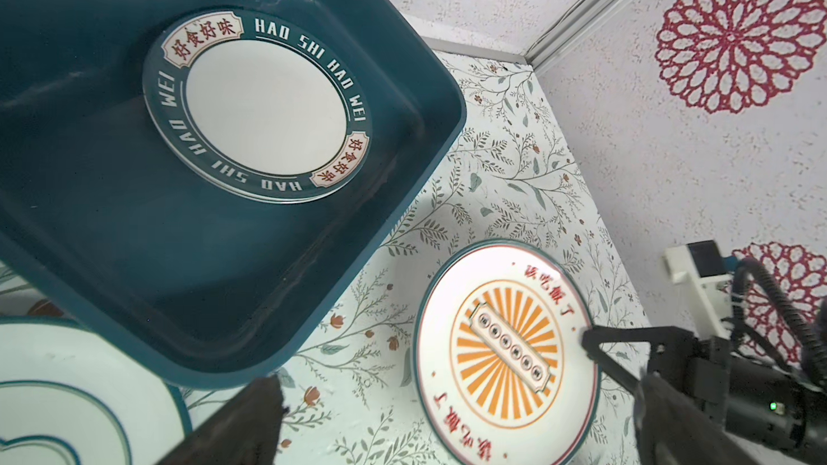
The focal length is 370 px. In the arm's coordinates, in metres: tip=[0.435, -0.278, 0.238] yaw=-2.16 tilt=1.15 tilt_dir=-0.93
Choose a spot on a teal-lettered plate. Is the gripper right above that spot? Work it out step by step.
Teal-lettered plate: at (68, 419)
Where the gripper would land: (246, 426)
Gap right in the picture ≈ -0.091 m
Gap up in the picture ≈ 0.003 m
Picture right, in the arm's axes = (cos(yaw), sin(yaw)) = (cos(-2.16), sin(-2.16)) = (-0.556, -0.831)
Picture up, in the arm's axes = (-sin(yaw), cos(yaw)) = (0.831, -0.556)
Move = gap right * picture right + gap up * picture up = -0.091 * (-0.556, -0.831) + 0.003 * (0.831, -0.556) = (0.053, 0.074) m
New position = tip + move = (0.435, -0.278) + (0.053, 0.074) = (0.488, -0.204) m
Distance to move = sqrt(0.053^2 + 0.074^2) = 0.091 m
Lined up (within 0.02 m)? 0.091 >= 0.02, so no
